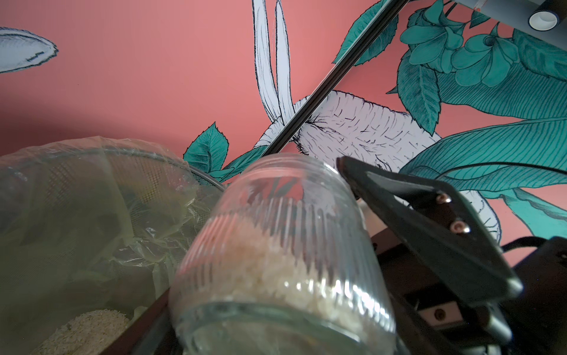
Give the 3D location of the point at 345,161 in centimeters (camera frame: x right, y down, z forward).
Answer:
(3.5, -0.6, 10.6)

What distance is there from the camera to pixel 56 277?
21.0cm

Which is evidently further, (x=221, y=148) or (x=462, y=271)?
(x=221, y=148)

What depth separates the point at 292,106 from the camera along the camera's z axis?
2.307ft

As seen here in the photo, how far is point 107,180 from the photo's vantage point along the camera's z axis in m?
0.189

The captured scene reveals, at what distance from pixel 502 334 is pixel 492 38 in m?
0.773

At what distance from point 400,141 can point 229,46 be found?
1.773 ft

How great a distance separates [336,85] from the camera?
0.716 metres

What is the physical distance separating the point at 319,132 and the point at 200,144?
1.368 ft

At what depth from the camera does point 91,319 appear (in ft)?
0.981

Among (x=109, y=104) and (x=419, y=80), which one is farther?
(x=419, y=80)

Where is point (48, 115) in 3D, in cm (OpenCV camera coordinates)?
(-34.4, -7.9, 29.6)

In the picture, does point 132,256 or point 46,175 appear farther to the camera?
point 132,256

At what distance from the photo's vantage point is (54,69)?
0.882 ft

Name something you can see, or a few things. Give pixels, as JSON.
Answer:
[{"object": "ribbed clear jar", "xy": [276, 191]}]

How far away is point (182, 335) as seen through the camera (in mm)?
61

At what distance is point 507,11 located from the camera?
519 millimetres

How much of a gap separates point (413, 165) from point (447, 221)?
1.904ft
